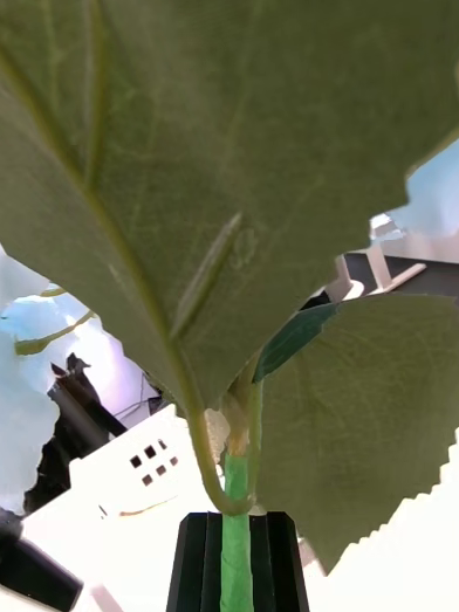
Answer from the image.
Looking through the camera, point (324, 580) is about 48.6 cm away.
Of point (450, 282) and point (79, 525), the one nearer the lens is point (79, 525).
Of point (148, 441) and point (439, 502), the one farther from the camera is point (148, 441).
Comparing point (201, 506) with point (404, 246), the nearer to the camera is point (201, 506).
